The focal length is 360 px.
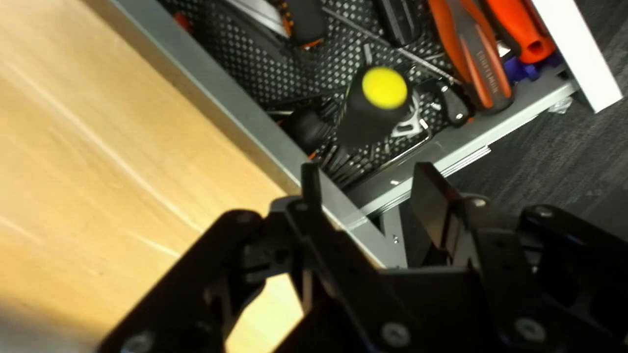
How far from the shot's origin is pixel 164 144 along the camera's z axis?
0.704 ft

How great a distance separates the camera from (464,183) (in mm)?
1164

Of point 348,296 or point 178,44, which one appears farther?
point 178,44

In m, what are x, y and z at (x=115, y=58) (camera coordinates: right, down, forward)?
(-0.107, -0.061, 0.191)

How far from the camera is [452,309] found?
0.276 ft

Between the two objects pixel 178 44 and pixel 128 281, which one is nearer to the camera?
pixel 178 44

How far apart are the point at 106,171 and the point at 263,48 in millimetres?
154

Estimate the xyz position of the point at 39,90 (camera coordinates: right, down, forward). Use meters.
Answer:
(-0.160, -0.047, 0.206)

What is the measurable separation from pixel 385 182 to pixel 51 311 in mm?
323

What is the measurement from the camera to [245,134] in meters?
0.212

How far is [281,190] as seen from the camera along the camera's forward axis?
0.727ft

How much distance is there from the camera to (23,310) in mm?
326

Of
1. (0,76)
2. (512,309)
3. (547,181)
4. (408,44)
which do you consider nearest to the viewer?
(512,309)

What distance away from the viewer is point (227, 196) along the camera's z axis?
9.01 inches

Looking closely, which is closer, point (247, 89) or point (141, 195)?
point (141, 195)

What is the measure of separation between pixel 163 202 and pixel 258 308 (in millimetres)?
113

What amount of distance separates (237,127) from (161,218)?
0.091m

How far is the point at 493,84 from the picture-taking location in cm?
26.7

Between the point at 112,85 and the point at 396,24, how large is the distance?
194mm

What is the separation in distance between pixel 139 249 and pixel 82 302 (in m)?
0.101

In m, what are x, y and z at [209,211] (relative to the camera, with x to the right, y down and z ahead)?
(-0.071, 0.026, 0.237)

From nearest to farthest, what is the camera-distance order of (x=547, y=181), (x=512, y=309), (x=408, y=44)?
(x=512, y=309) < (x=408, y=44) < (x=547, y=181)

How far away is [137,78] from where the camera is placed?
19.5 cm
